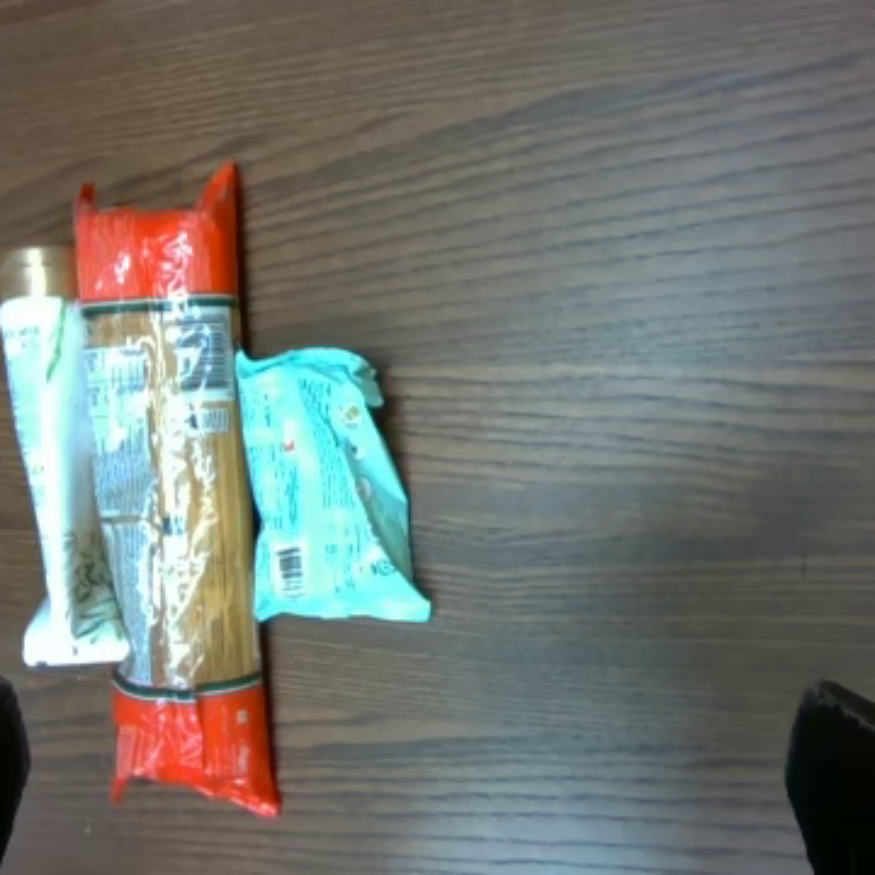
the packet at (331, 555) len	12.3 centimetres
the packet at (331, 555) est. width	6.8 centimetres
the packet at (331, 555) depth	35.6 centimetres
